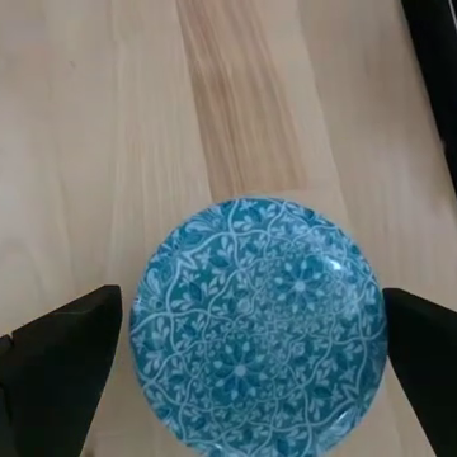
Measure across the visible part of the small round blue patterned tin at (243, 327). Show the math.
Real size ≈ 6.2 cm
Opposite edges: (131, 327), (385, 327)
Apparent size = 385 - 131 = 254 px
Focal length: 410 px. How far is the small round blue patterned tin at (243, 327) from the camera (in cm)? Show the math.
Depth = focal length * real size / apparent size = 410 * 6.2 / 254 = 10.0 cm
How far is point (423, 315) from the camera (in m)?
0.088
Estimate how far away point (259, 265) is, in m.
0.099
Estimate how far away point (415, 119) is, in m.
0.162
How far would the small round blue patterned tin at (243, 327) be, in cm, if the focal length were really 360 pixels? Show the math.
Depth = focal length * real size / apparent size = 360 * 6.2 / 254 = 8.8 cm
